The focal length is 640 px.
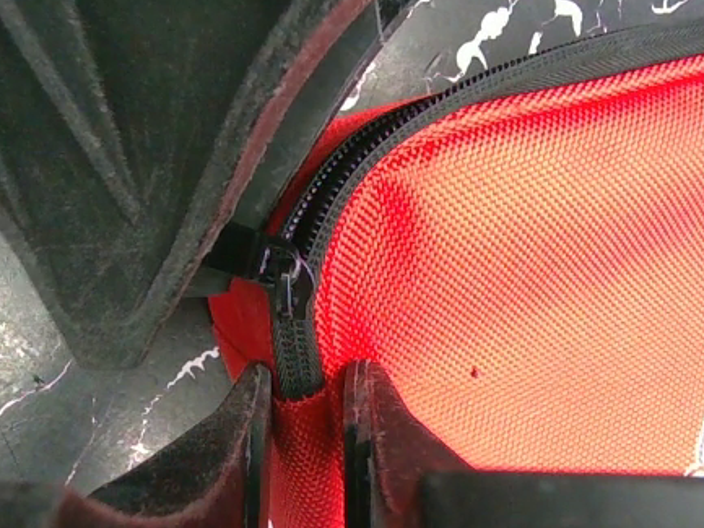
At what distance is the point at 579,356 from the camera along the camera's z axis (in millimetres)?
164

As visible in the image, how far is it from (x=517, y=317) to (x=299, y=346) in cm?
5.7

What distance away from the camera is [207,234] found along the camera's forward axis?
95mm

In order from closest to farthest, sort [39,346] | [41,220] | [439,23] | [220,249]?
[41,220] → [220,249] → [39,346] → [439,23]

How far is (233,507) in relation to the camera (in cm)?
6.7

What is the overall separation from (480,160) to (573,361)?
6.2cm

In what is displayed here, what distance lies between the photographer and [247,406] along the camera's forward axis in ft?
0.354

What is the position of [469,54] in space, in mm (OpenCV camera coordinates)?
(42, -75, 233)

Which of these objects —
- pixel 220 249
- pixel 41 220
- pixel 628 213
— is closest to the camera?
pixel 41 220

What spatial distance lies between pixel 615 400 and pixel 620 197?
2.20 inches

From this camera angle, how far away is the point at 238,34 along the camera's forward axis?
8.0cm

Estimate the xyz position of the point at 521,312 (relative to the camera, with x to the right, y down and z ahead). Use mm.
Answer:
(41, 12, 154)

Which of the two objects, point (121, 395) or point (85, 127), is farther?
point (121, 395)

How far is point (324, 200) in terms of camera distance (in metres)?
0.124

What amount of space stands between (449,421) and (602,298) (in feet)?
0.163

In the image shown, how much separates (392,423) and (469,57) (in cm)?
17.1

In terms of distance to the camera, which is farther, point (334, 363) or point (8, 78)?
point (334, 363)

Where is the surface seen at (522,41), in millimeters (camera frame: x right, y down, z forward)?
(63, -82, 240)

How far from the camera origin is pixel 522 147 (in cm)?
14.0

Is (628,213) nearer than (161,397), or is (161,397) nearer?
(628,213)

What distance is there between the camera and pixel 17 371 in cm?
19.0

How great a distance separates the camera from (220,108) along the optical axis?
84 millimetres
